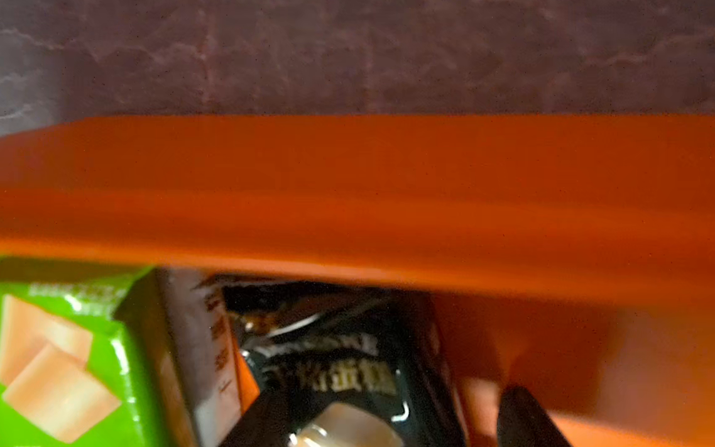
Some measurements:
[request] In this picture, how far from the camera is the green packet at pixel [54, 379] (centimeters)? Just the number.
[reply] 9.6
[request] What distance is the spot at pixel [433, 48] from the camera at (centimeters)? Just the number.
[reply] 8.3
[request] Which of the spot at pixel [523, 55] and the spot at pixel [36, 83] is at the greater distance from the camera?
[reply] spot at pixel [36, 83]
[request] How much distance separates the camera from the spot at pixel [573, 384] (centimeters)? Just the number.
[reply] 9.9
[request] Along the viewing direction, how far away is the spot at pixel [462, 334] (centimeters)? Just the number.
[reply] 10.2
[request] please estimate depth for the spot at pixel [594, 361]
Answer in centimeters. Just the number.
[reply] 9.5
